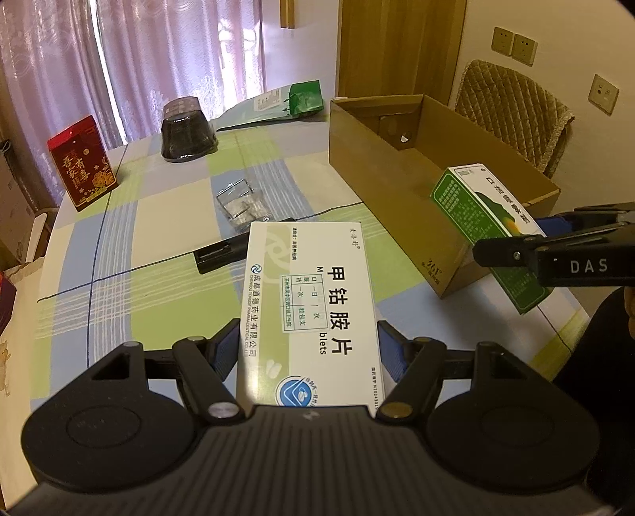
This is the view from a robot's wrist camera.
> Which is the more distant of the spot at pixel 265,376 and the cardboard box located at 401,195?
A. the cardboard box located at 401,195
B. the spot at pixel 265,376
A
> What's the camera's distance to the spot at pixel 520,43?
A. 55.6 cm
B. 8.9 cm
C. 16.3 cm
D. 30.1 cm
A
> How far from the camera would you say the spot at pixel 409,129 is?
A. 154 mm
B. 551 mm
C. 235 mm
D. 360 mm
B
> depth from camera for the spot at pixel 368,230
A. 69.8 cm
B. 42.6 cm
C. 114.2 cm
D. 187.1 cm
B
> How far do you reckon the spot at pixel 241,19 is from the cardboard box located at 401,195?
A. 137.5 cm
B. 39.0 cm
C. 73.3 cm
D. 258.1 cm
A
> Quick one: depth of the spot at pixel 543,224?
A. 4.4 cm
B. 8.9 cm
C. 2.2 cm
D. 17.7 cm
D
